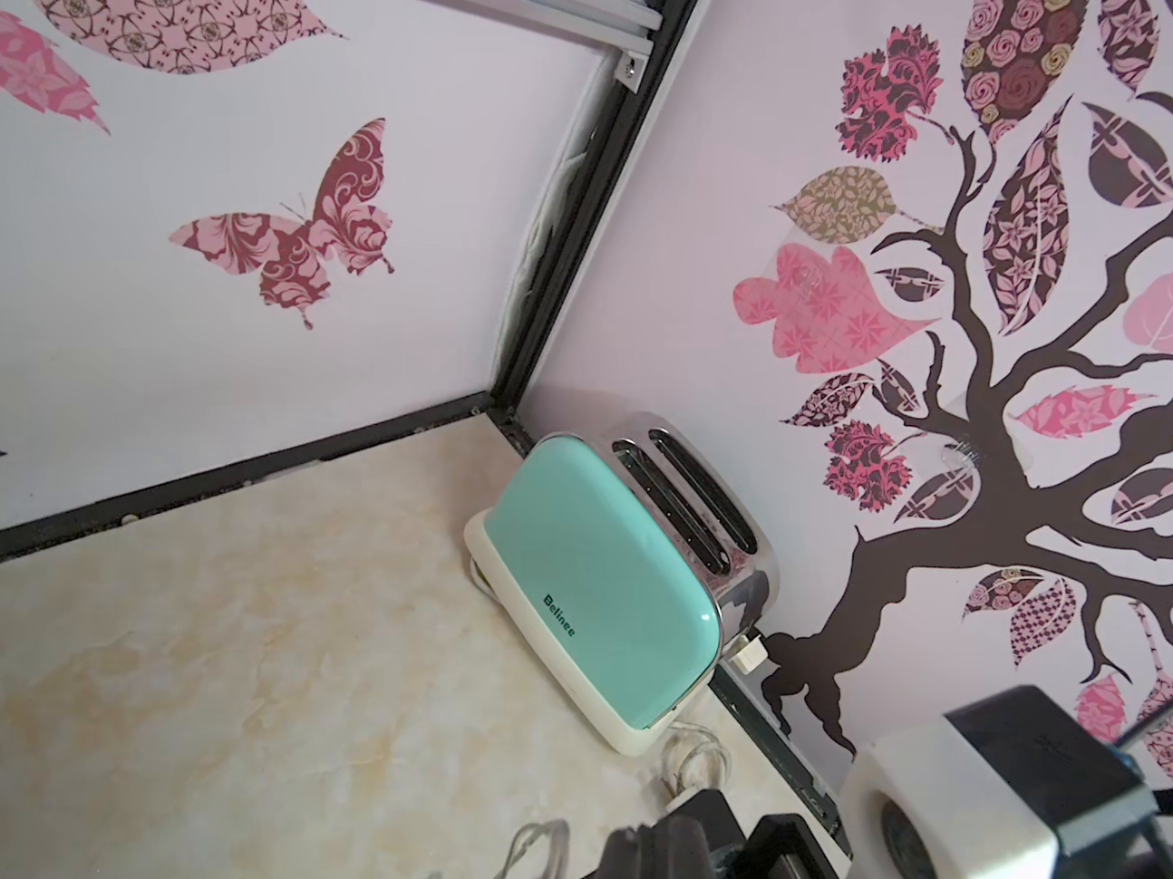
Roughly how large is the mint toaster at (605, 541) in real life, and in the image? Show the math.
Physical span ≈ 24.5 cm
Endpoints: (531, 452), (711, 668)
Span in pixels = sqrt((711 - 531)^2 + (668 - 452)^2) = 281 px
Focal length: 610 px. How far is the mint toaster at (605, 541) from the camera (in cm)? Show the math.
Distance = focal length * physical span / span in pixels = 610 * 24.5 / 281 = 53.2 cm
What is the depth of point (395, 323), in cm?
65.1
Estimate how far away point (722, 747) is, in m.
0.626
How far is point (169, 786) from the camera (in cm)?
41.9
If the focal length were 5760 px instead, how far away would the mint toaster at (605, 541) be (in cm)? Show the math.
Distance = focal length * physical span / span in pixels = 5760 * 24.5 / 281 = 502.2 cm
